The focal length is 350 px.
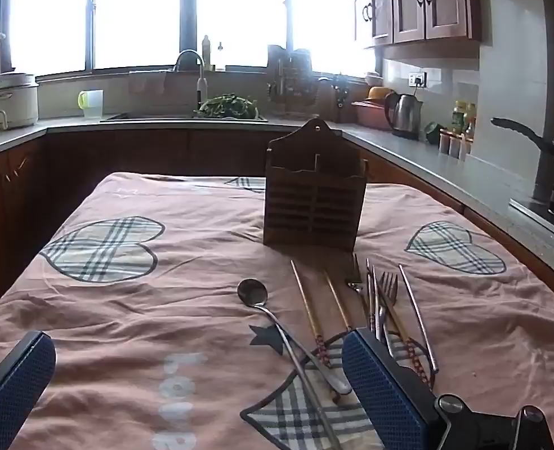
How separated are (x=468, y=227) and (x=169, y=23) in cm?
210.0

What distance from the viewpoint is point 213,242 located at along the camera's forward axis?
1.621ft

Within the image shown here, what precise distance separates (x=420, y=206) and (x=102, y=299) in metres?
0.683

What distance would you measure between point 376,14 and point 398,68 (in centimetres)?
45.3

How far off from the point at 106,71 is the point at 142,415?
226.0 cm

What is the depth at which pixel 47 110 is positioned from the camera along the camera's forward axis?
1780 mm

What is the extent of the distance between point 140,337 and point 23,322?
5.10 inches

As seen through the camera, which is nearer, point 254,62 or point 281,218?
point 281,218

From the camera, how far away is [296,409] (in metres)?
0.248

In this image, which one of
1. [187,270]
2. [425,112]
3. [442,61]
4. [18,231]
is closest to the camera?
[187,270]

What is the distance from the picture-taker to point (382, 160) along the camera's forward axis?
1.218 metres

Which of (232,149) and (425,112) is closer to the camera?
(232,149)

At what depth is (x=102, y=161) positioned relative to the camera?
1457mm

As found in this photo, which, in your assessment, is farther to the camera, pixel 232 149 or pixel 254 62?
pixel 254 62

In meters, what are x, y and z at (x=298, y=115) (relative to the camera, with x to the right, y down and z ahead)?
(0.136, -0.608, 1.896)

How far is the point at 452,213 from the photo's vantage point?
72.7 cm

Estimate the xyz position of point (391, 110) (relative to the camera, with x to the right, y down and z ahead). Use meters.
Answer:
(0.624, -0.588, 1.694)

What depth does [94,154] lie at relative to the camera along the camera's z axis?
1.437 meters

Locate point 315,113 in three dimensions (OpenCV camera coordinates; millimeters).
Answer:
(237, -632, 1927)

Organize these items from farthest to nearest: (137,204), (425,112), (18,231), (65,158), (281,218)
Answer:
(425,112)
(65,158)
(18,231)
(137,204)
(281,218)

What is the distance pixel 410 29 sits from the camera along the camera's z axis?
133.8 centimetres

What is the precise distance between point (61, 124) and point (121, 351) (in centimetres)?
158.6

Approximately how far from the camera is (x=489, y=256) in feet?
1.764
